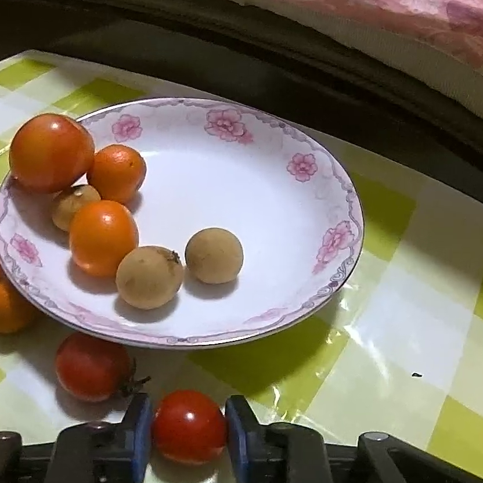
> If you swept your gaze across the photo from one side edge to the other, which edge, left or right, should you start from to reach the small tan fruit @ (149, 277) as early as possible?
Left.
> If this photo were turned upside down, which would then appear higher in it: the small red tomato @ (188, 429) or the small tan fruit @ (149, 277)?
The small red tomato.
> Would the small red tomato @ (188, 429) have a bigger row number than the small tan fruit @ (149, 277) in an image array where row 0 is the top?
Yes.
